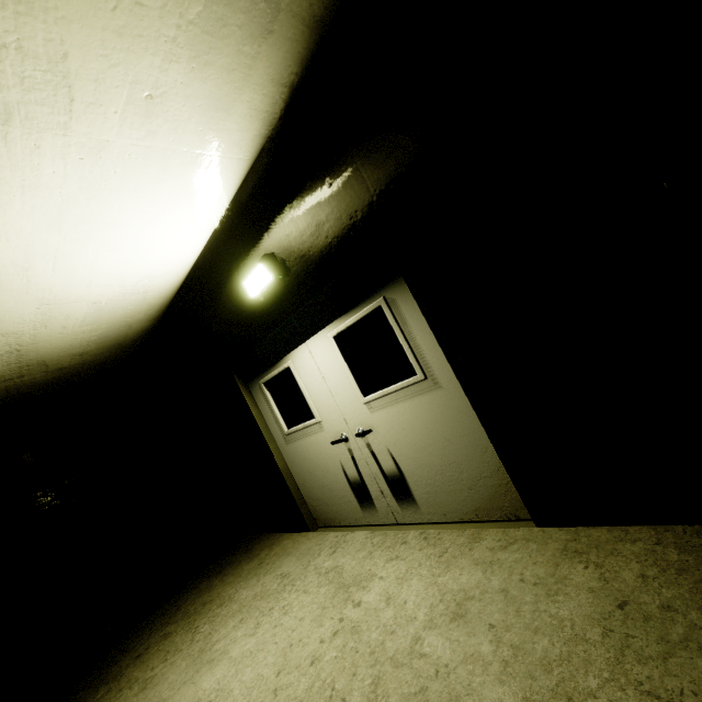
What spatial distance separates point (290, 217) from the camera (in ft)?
10.7

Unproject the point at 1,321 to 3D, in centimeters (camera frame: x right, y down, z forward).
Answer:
(-316, -26, 317)

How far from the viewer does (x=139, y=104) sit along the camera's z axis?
76.7 inches

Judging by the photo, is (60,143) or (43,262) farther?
(43,262)

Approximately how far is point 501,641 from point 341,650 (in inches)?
43.5

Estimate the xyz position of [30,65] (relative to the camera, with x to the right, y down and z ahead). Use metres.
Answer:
(-1.42, -1.26, 1.55)

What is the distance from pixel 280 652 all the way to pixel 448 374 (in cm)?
247

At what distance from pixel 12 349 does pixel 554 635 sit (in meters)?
5.18

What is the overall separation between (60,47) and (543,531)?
3.85 metres

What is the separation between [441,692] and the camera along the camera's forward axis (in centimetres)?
176

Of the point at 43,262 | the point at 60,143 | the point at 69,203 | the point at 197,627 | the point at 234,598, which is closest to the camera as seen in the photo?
the point at 60,143

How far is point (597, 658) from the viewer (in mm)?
1562

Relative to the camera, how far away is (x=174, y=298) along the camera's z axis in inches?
175

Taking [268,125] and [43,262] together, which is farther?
[43,262]

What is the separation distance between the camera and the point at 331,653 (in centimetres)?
239

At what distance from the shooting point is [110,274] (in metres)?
3.30

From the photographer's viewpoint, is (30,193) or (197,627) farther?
(197,627)

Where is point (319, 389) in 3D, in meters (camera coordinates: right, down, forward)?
(-0.35, 0.43, 3.88)

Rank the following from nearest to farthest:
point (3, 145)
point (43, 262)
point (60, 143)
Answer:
1. point (3, 145)
2. point (60, 143)
3. point (43, 262)

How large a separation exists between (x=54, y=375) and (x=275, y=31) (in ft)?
17.0

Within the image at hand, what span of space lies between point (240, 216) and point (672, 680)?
407 centimetres

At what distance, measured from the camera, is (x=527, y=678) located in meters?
1.63

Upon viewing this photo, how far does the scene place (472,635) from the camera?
1982 mm
